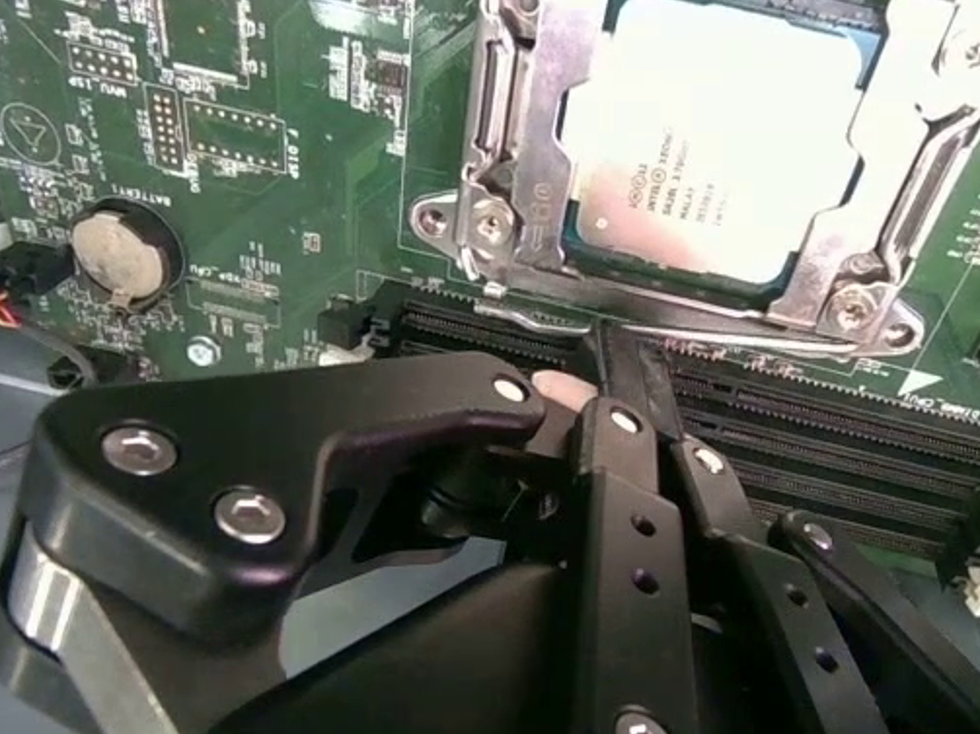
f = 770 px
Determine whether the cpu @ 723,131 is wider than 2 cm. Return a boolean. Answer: true
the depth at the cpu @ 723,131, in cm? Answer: 12.8 cm
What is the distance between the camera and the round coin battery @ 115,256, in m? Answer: 0.163 m
